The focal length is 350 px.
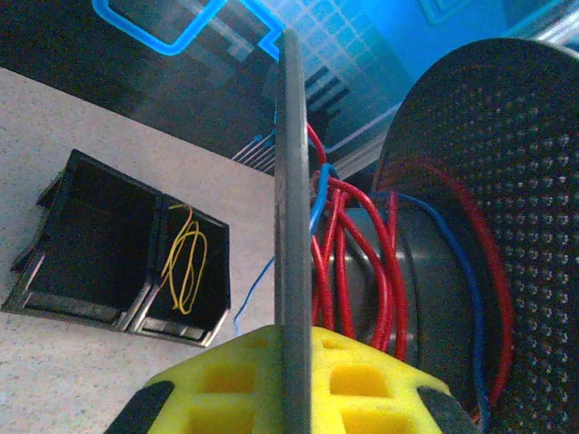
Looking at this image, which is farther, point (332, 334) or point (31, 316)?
point (31, 316)

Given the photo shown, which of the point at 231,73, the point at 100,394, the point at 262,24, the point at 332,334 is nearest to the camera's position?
the point at 332,334

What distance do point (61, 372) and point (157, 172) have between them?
0.343m

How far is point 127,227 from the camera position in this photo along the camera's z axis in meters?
0.494

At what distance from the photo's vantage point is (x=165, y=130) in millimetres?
667

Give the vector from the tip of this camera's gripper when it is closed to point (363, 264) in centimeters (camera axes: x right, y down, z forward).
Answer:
(2.2, -1.9, 1.7)

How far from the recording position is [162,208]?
47.0 cm

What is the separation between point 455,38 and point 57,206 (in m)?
0.724

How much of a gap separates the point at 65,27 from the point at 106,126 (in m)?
0.150

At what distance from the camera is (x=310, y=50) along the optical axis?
1.976 ft

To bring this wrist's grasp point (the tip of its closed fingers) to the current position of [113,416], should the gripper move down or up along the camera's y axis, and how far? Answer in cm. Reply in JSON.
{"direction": "down", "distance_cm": 18.4}

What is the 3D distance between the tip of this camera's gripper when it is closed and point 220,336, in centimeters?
49.1

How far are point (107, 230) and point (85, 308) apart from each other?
134 mm

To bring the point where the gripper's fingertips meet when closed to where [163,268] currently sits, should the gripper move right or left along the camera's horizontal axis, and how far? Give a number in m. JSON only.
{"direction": "left", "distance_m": 0.154}

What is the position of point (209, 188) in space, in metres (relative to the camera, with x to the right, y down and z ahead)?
(-0.158, -0.055, 0.698)

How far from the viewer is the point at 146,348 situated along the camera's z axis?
0.445 meters

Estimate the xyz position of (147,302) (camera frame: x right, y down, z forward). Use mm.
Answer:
(-164, 100, 406)

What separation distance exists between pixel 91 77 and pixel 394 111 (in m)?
0.626

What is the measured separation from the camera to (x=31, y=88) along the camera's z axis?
0.490 metres

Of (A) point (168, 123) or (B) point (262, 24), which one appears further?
(A) point (168, 123)

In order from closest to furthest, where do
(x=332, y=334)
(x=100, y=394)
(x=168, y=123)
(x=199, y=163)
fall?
(x=332, y=334)
(x=100, y=394)
(x=168, y=123)
(x=199, y=163)

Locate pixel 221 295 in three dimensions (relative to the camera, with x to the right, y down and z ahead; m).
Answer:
(-0.096, 0.111, 0.495)

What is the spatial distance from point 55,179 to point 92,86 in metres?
0.202

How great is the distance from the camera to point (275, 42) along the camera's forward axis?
56.9 cm

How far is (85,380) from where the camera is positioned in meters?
0.376

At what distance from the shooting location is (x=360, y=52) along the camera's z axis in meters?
0.640

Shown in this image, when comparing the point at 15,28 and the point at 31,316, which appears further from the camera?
the point at 15,28
